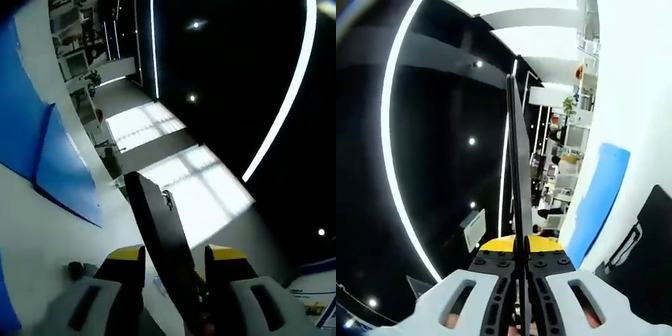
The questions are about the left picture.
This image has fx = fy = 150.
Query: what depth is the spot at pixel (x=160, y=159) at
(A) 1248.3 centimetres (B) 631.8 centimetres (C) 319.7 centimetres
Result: C
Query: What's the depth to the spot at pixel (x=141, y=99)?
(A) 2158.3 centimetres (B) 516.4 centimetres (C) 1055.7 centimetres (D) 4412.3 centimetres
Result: B
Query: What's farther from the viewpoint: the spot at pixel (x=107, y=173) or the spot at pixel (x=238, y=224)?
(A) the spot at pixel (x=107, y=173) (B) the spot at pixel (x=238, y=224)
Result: B
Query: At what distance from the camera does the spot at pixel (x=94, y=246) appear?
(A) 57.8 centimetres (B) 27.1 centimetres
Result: B
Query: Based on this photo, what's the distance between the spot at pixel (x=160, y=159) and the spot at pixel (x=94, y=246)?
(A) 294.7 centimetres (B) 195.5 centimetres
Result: A
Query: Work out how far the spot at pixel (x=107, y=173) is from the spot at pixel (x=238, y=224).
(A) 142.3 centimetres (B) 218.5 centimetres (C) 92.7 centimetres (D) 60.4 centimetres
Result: B
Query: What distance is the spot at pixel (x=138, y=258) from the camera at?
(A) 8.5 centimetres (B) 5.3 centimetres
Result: A
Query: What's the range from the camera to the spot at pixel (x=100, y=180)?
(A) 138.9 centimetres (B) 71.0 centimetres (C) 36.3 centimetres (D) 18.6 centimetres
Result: B
